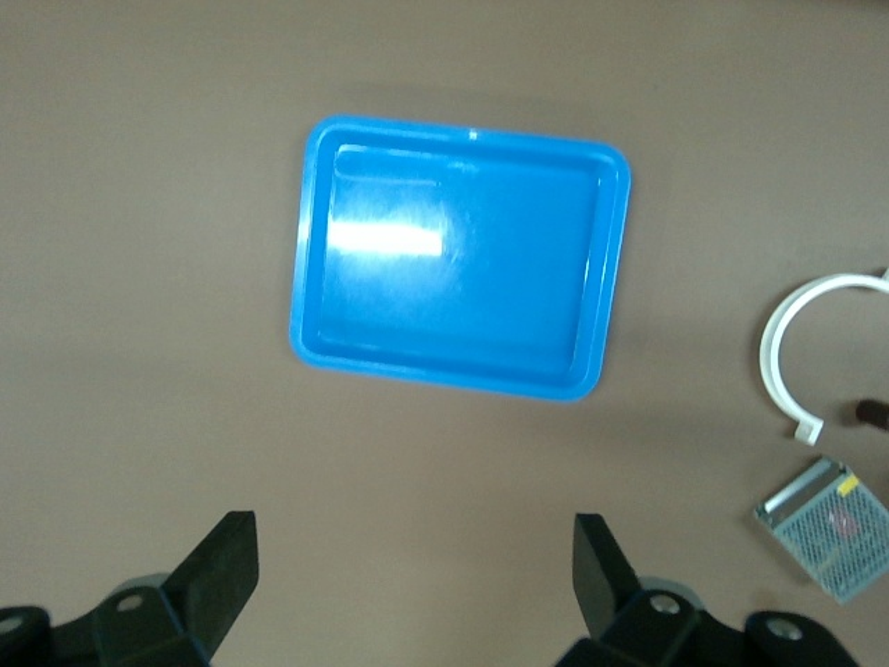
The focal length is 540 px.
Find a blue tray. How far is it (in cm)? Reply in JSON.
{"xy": [459, 249], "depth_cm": 58.5}
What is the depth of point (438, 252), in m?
0.587
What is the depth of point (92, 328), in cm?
62.3
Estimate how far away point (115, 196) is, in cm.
60.3
